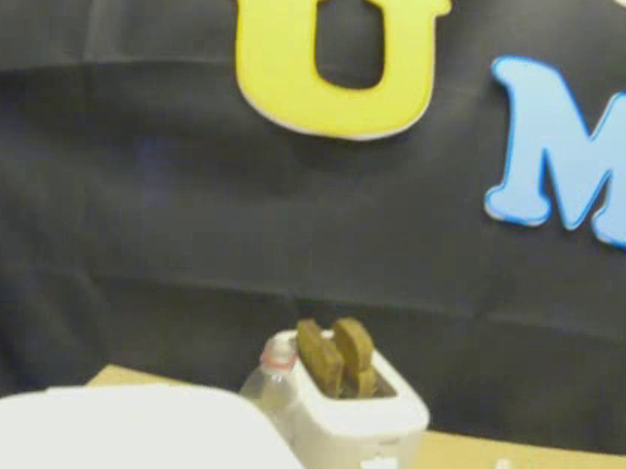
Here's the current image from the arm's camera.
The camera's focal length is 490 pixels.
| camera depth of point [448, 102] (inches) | 20 |
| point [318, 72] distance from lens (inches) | 20 |
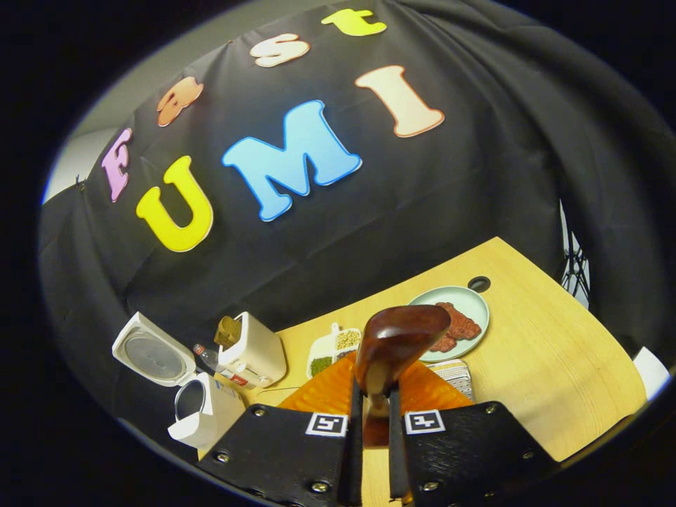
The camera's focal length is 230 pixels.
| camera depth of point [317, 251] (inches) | 28 |
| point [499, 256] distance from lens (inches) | 19 |
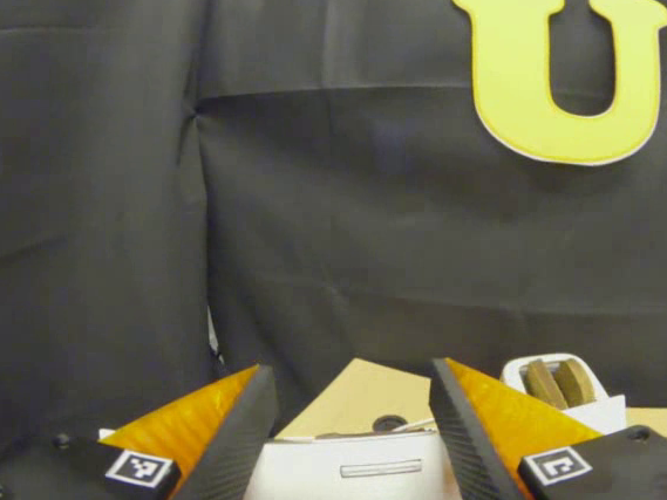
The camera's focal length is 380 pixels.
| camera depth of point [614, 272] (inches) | 16 |
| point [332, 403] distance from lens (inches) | 23 |
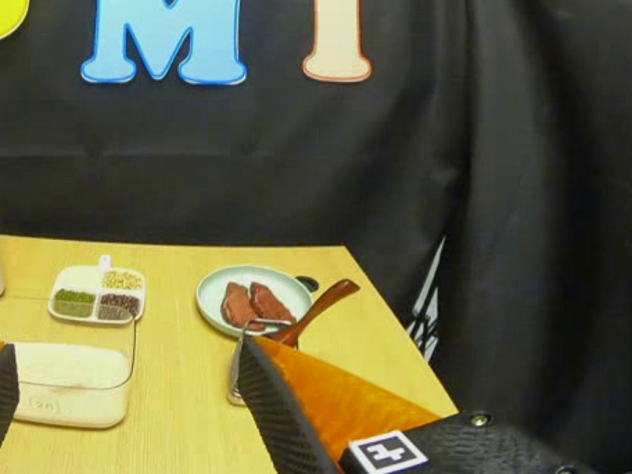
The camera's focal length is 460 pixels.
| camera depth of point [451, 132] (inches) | 41 |
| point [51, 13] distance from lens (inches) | 25 |
